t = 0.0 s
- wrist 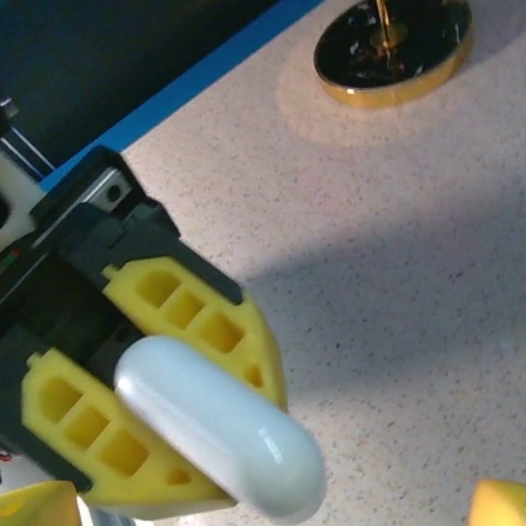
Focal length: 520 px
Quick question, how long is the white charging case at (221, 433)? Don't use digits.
Fifty-seven millimetres.
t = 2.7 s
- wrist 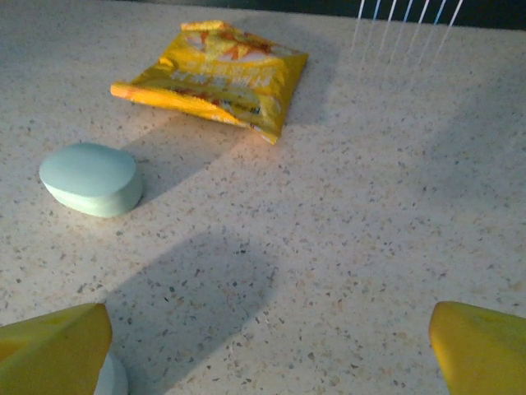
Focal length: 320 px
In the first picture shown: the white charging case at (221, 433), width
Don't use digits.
Twenty-one millimetres.
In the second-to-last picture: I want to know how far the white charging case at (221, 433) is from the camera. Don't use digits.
One hundred thirteen millimetres.
